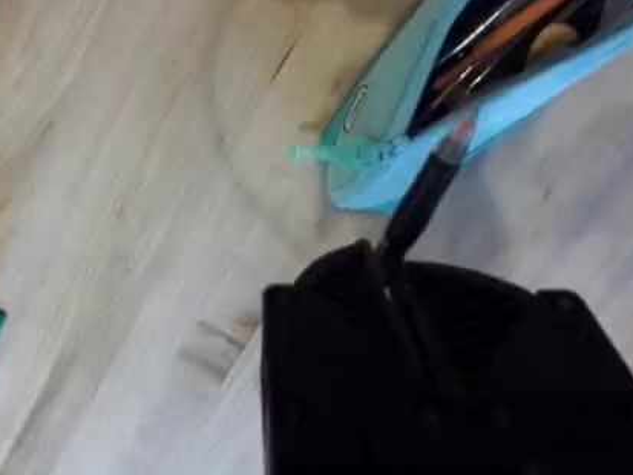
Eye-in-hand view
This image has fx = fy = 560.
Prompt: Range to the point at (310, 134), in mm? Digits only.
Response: 418

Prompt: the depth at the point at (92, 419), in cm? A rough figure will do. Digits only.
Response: 49

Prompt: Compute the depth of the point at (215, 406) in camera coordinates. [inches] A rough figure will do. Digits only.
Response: 19

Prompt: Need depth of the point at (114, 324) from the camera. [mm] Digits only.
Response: 465

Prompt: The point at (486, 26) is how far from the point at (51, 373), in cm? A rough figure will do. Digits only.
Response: 44

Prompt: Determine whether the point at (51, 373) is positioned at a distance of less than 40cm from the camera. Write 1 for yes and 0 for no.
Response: 0

